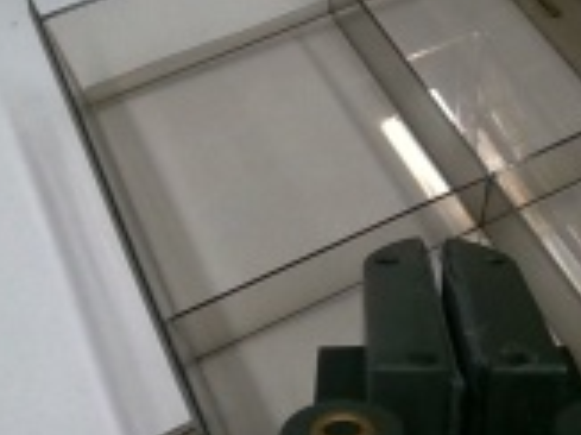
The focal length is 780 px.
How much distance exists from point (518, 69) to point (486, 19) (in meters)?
0.018

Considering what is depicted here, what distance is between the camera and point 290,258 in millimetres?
161

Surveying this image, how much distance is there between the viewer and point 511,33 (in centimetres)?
19.1

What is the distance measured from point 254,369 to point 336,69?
0.079 m

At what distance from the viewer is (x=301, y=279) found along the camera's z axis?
0.149 meters

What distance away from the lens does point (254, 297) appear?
14.6cm

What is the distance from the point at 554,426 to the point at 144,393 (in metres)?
0.098

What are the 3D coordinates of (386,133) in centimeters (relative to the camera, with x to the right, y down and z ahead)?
(2.2, -1.9, 17.7)

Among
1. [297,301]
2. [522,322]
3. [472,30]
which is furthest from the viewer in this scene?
[472,30]

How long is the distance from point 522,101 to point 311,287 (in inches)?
2.77

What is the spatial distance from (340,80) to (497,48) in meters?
0.040

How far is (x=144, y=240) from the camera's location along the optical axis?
16.7 cm

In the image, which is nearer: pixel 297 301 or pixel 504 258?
pixel 504 258

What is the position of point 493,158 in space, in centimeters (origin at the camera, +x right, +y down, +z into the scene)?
(4.6, -1.3, 17.1)

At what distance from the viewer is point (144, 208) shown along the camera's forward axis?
0.563 ft

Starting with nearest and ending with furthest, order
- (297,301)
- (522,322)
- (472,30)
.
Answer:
1. (522,322)
2. (297,301)
3. (472,30)

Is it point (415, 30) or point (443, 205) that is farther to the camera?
point (415, 30)

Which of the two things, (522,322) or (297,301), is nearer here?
(522,322)

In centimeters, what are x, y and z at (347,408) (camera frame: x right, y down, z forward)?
(0.5, 1.8, 7.1)

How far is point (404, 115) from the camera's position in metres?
0.179

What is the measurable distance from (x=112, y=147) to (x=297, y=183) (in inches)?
1.73

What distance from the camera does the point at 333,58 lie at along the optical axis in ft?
0.631

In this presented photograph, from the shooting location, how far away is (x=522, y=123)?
17.5 centimetres
